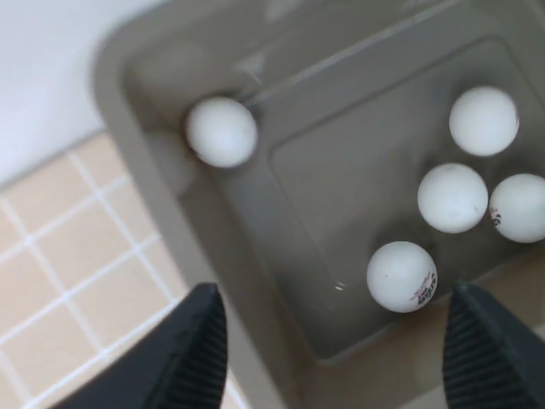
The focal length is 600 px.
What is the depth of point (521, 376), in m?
0.082
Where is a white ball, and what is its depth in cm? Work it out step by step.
Pixel: (451, 190)
Opposite edges: (417, 198), (487, 198)
Span in pixels = 487 - 417 = 70 px
Real span ≈ 3.9 cm
Distance = focal length · real span / span in pixels = 600 · 3.9 / 70 = 33.4 cm
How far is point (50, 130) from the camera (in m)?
0.331
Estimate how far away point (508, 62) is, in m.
0.396
